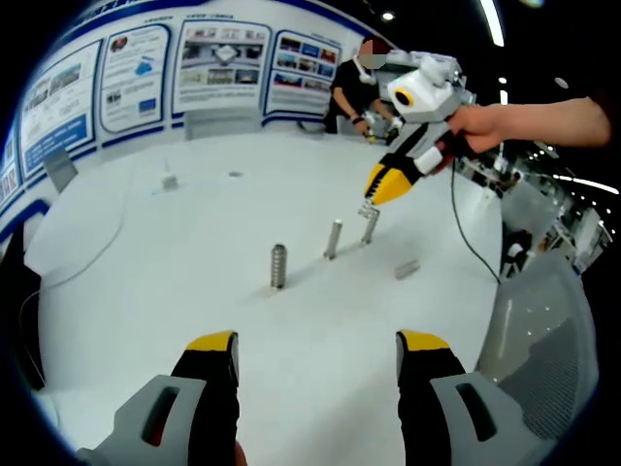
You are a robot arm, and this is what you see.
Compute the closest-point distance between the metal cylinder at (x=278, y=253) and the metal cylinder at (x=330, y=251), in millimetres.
76 millimeters
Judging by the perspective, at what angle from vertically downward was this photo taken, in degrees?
54°
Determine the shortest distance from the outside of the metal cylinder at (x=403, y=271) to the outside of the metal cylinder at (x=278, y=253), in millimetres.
150 millimeters
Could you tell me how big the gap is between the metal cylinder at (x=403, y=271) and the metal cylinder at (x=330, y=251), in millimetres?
87 millimeters
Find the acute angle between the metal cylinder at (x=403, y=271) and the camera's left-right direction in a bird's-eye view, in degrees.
27°
